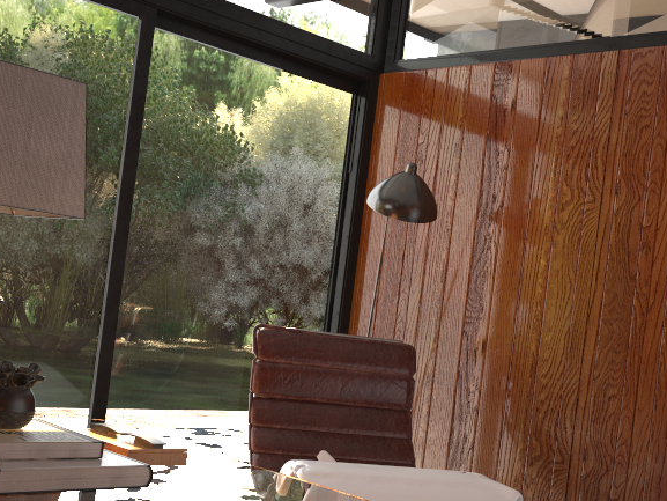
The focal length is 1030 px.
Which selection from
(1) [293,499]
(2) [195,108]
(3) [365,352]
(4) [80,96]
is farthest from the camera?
(2) [195,108]

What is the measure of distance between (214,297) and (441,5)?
1.50m

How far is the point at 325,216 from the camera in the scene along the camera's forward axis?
14.0 feet

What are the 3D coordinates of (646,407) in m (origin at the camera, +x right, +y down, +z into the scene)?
(1.01, 0.51, 3.24)

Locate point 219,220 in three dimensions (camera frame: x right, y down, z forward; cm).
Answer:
(-43, -11, 391)

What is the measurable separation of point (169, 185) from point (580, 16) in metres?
1.60

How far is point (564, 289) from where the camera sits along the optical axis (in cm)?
353

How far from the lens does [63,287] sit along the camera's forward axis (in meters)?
3.45

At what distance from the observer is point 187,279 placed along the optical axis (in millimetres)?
3826

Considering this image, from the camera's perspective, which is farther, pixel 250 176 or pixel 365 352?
pixel 250 176

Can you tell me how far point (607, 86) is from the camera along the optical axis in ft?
11.5

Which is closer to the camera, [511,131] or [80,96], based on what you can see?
[80,96]

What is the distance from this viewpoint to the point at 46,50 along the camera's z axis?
3.38 metres

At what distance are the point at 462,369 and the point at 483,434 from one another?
260 mm

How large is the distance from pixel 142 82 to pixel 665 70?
1.77 meters

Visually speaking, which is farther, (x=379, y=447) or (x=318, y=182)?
(x=318, y=182)

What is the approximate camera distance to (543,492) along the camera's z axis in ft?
11.4

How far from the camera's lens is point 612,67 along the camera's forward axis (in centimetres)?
351

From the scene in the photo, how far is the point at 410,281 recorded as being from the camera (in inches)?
160

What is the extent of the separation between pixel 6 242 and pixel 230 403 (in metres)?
1.10

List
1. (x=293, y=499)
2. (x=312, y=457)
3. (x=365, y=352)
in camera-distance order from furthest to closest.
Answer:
(x=365, y=352) → (x=312, y=457) → (x=293, y=499)

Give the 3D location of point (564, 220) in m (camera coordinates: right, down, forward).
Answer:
(0.81, -0.11, 3.57)

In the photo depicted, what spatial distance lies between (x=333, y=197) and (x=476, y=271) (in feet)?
2.53
